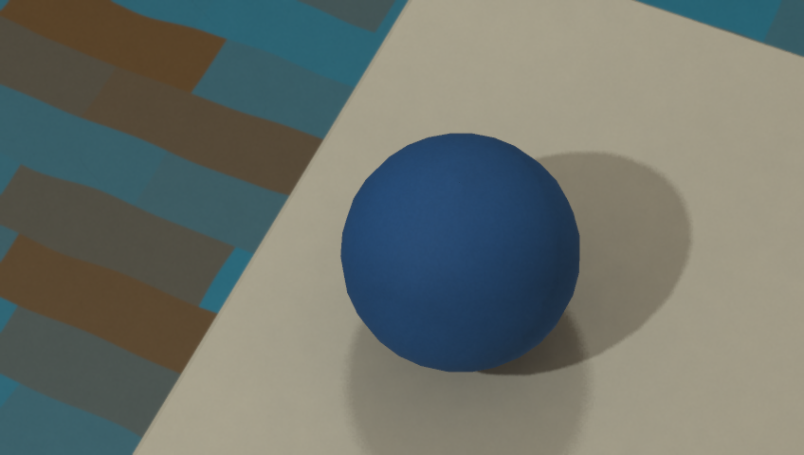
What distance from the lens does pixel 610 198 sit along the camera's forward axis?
58.3 cm

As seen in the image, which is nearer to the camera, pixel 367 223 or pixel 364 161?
pixel 367 223

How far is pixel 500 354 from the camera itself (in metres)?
0.521

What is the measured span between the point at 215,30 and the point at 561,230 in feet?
3.832

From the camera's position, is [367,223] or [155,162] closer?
[367,223]

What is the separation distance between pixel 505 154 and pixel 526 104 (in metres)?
0.085

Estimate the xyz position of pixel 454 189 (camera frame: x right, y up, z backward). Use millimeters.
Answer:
(14, 10, -508)

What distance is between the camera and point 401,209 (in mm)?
510

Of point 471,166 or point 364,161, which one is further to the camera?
point 364,161

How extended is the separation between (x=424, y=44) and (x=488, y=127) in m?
0.039

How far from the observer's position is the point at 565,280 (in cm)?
52.1

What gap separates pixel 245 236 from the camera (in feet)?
5.060

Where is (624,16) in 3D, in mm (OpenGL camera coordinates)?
(72, 68, -619)

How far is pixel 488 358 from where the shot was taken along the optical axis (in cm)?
52.1

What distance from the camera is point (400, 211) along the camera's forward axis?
51.0 cm

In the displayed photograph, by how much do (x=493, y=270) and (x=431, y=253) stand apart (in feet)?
0.055

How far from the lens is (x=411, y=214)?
50.8 cm

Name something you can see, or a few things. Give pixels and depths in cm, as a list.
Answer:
- ball [460,252]: 50.3 cm
